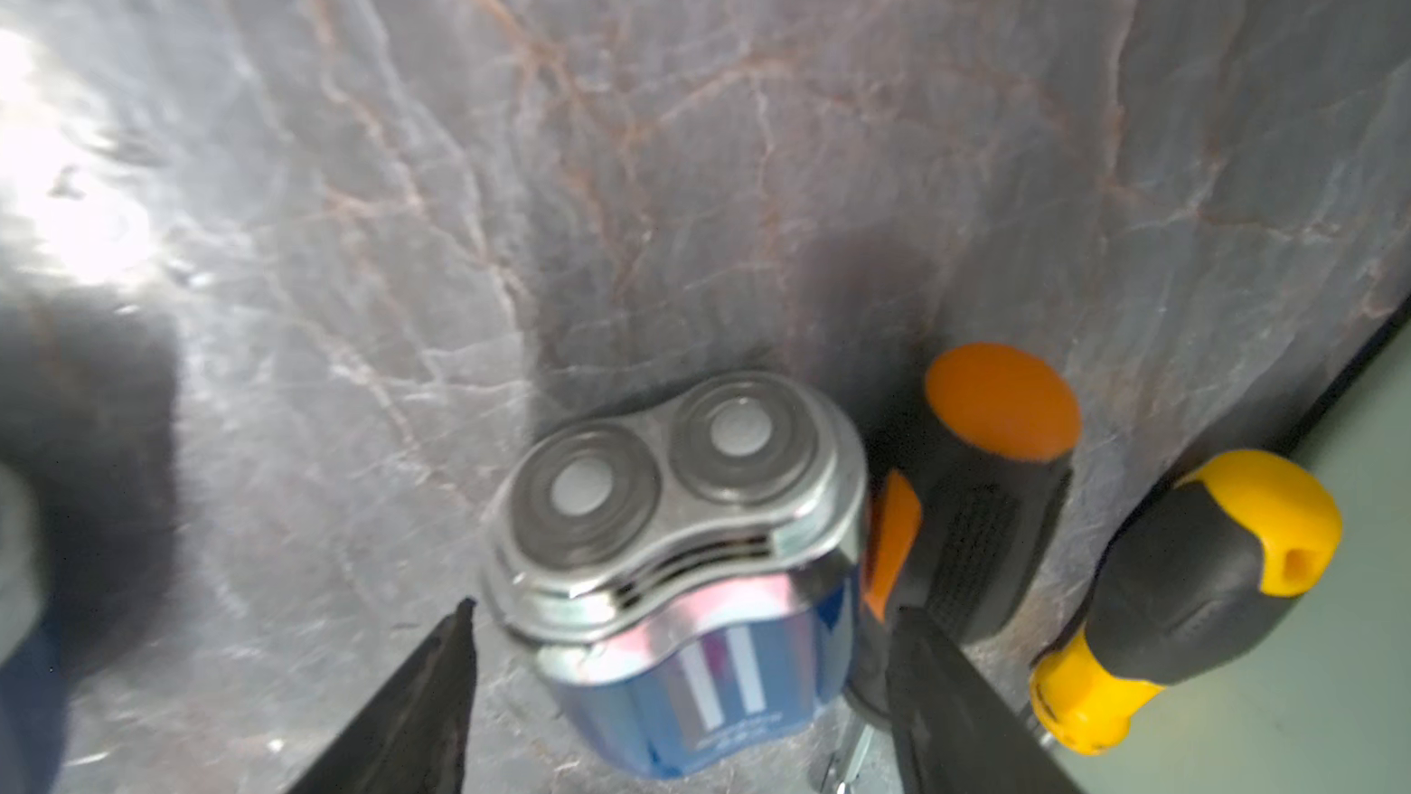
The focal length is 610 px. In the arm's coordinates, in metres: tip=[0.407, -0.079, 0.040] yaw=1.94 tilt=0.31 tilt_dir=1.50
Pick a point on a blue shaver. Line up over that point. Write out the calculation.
Blue shaver: at (701, 675)
Where the gripper would land: (676, 652)
Error right in the image: about 0.001 m
Error up in the image: about 0.008 m (measured parallel to the ground, though from here the point appears below the landing spot)
Image right, in the arm's axes = (cos(yaw), sin(yaw)) = (cos(1.94), sin(1.94)) = (-0.361, 0.933)
Image up, in the arm's axes = (-sin(yaw), cos(yaw)) = (-0.933, -0.361)
Move = error right * image right + error up * image up = 0.001 * (-0.361, 0.933) + 0.008 * (-0.933, -0.361) = (-0.008, -0.002) m
Target = tip + move = (0.407, -0.079) + (-0.008, -0.002) = (0.399, -0.081) m
Length of the move = sqrt((-0.008)^2 + (-0.002)^2) = 0.008 m
Lined up already (within 0.02 m)? 0.008 < 0.02, so yes
